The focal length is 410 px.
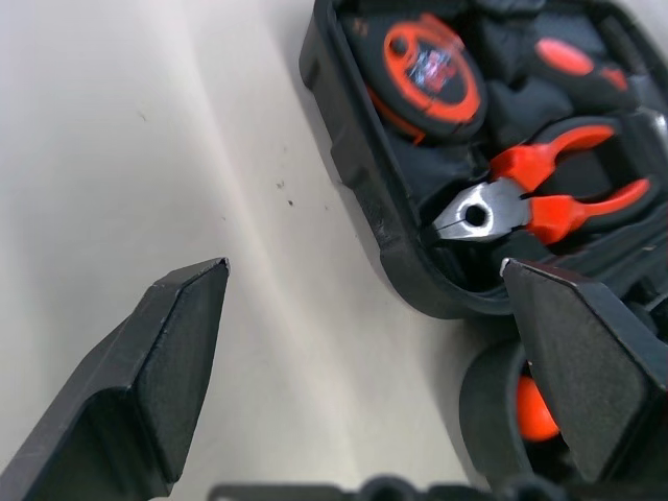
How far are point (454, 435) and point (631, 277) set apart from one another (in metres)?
0.096

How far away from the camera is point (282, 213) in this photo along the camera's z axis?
0.152 metres

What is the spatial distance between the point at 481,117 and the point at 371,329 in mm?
97

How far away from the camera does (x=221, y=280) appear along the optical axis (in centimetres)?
9.7

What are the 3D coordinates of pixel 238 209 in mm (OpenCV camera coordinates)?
(-34, -15, 146)

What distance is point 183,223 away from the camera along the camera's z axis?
0.138 m

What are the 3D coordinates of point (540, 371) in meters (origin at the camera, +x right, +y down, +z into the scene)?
(0.044, 0.026, 0.086)

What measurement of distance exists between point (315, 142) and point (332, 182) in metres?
0.018

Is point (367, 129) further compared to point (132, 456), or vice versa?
point (367, 129)

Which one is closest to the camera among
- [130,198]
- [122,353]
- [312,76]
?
[122,353]

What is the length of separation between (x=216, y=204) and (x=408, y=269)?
0.071 metres

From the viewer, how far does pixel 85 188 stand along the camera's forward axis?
0.130 meters

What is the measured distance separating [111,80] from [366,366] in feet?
0.447

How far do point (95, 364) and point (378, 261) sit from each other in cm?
11.3

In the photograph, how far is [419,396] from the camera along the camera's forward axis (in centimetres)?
14.9

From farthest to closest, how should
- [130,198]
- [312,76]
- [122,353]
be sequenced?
[312,76] > [130,198] > [122,353]

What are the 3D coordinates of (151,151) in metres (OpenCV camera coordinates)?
(-0.063, -0.034, 0.142)

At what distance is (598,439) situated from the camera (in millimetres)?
69

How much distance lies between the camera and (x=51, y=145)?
0.131 metres

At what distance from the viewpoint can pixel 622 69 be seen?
0.219 metres

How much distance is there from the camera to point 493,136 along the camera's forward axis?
0.173 meters

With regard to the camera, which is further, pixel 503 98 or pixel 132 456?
pixel 503 98
